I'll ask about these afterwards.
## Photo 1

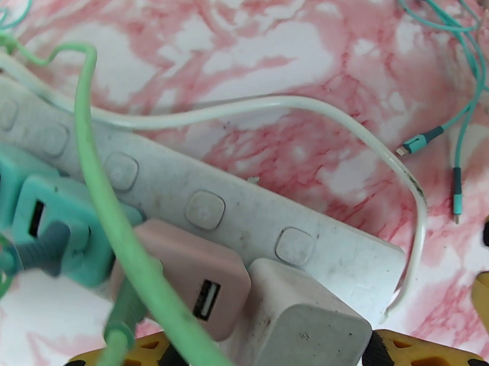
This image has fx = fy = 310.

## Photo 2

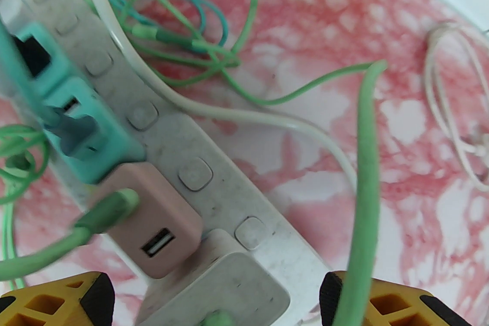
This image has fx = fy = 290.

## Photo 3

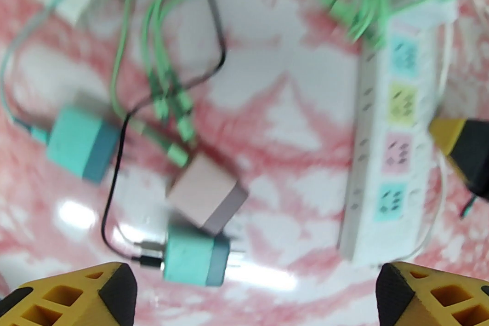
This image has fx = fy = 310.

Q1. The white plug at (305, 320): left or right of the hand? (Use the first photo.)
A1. My answer: right.

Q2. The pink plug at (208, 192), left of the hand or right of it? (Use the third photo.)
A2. Left, I think.

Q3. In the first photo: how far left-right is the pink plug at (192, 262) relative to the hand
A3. My estimate is 1.7 centimeters left.

